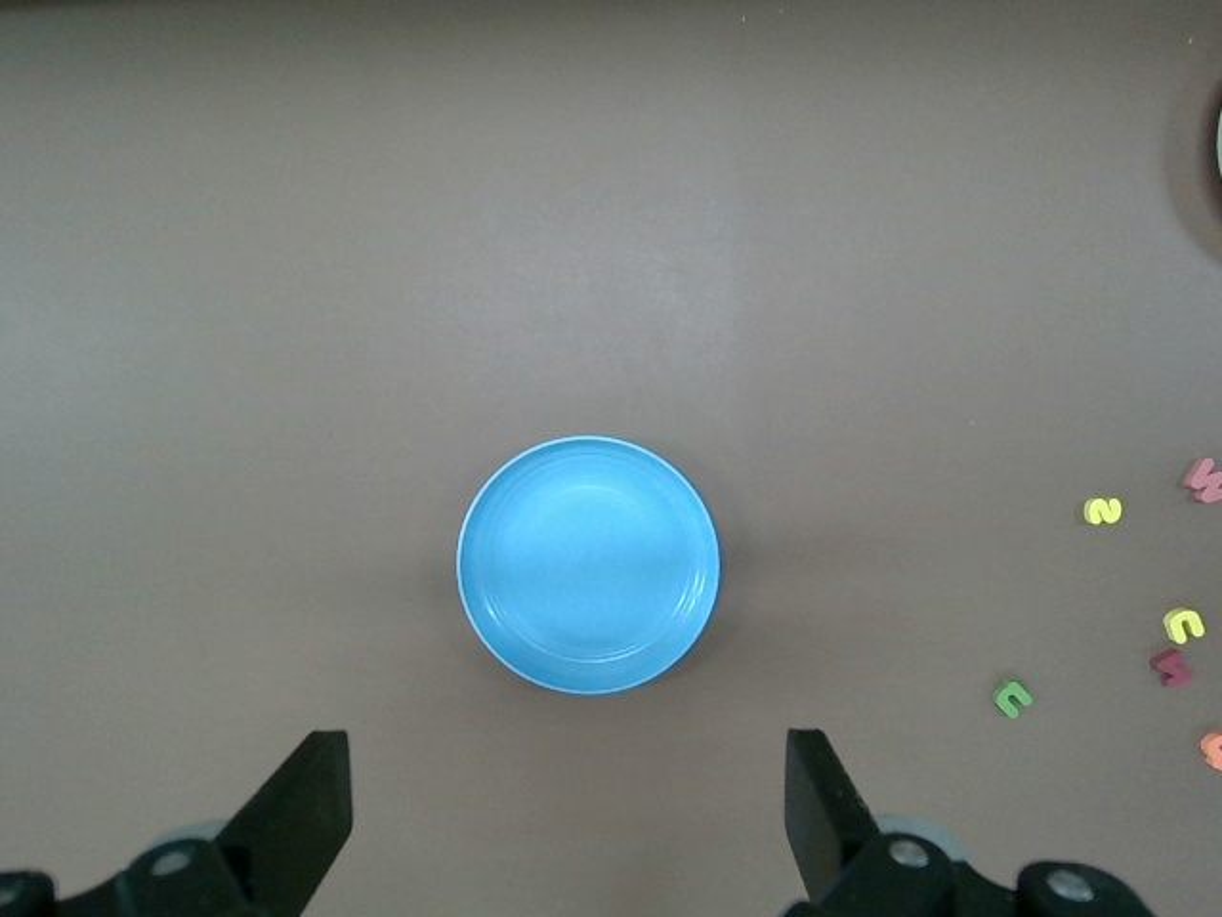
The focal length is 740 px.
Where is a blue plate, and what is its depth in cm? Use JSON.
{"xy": [587, 543], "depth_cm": 57.3}
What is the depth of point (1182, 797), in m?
0.590
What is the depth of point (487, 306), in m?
0.564
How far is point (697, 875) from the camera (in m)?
0.602
